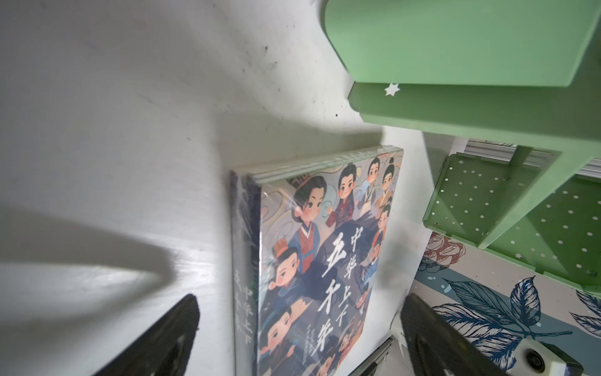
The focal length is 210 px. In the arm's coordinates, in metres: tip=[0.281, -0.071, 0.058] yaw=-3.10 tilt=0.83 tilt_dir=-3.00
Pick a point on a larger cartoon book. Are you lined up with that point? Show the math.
Larger cartoon book: at (311, 208)
Going straight down, the gripper lands at: (267, 279)
Gap right in the image ≈ 0.033 m
Gap up in the image ≈ 0.026 m
Image right, in the arm's axes = (cos(yaw), sin(yaw)) = (cos(-3.10), sin(-3.10)) = (-0.999, -0.042)
Image up, in the arm's axes = (-sin(yaw), cos(yaw)) = (0.042, -0.999)
Move = gap right × image right + gap up × image up = 0.033 × (-0.999, -0.042) + 0.026 × (0.042, -0.999) = (-0.032, -0.027) m
Target = tip + move = (0.281, -0.071) + (-0.032, -0.027) = (0.249, -0.098) m
Distance to move = √((-0.032)² + (-0.027)²) = 0.042 m
Lined up (within 0.02 m)? 0.042 ≥ 0.02, so no
